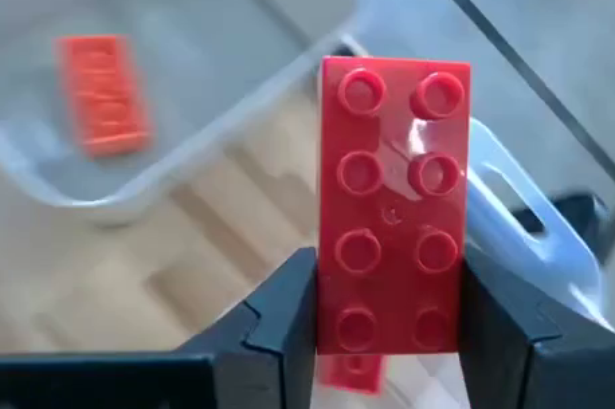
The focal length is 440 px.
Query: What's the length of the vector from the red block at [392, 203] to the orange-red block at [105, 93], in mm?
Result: 211 millimetres
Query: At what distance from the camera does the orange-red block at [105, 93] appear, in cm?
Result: 23.8 centimetres
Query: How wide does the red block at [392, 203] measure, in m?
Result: 0.030 metres
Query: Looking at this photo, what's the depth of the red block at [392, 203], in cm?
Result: 9.0 centimetres
